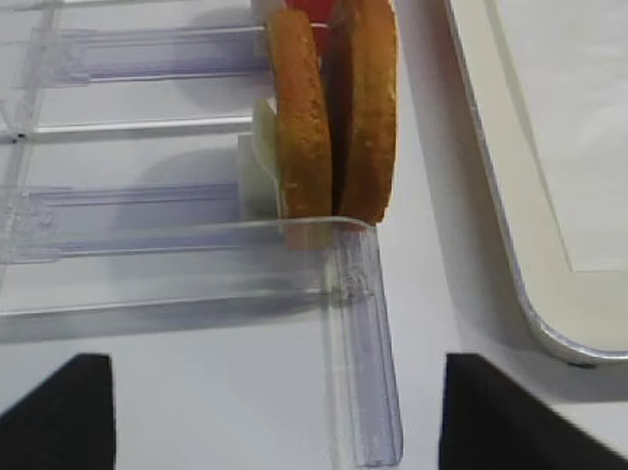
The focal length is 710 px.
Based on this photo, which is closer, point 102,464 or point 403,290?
point 102,464

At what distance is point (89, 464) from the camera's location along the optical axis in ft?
0.341

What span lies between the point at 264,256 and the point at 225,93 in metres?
0.108

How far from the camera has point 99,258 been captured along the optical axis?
328 mm

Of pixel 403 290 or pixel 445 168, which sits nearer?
pixel 403 290

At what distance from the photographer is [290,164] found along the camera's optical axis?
0.257 m

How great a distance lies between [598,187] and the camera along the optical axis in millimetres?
347

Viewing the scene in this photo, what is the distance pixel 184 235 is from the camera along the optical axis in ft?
1.099

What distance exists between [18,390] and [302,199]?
14.5 centimetres

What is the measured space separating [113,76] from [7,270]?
0.430 ft

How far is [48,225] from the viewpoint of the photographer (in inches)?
13.34

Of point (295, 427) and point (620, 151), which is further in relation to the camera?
point (620, 151)

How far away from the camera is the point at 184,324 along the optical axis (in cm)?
30.9

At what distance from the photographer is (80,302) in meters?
0.316

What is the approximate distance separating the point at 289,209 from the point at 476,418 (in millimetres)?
177

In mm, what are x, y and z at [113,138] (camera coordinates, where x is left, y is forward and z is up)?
(105, 370, 51)

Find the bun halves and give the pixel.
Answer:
[332, 99]

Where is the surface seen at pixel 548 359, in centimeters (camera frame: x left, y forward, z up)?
(-9.6, 30.0, -5.1)
